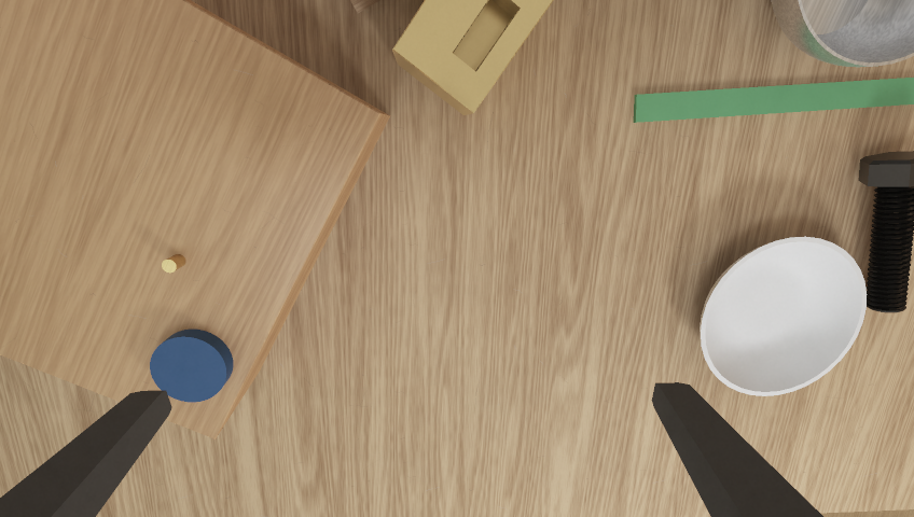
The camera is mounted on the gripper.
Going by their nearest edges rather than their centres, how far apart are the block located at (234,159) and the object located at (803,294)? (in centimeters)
21
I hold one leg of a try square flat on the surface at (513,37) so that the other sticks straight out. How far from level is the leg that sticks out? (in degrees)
90
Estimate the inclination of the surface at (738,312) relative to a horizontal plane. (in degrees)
0
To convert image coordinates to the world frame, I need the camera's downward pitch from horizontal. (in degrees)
73
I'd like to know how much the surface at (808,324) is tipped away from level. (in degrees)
36
